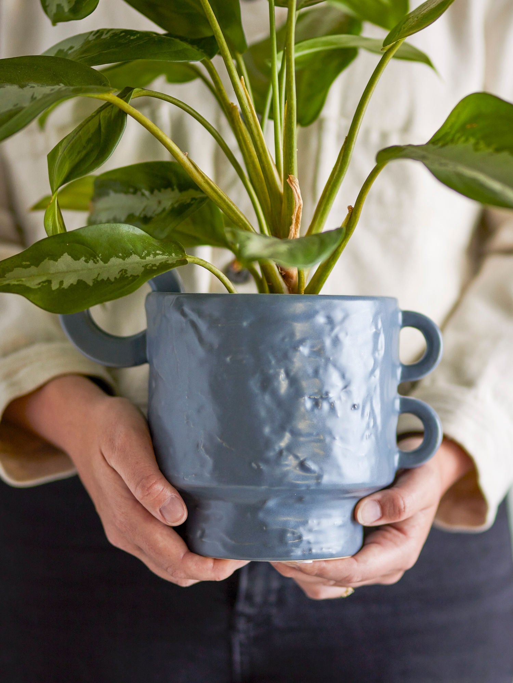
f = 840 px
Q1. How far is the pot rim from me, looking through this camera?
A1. around 44.5 centimeters

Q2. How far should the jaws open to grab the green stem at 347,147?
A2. around 0.7 centimeters

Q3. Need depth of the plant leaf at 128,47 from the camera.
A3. around 45.7 centimeters

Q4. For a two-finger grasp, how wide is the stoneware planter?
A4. around 21.1 centimeters

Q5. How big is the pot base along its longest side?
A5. around 10.1 centimeters

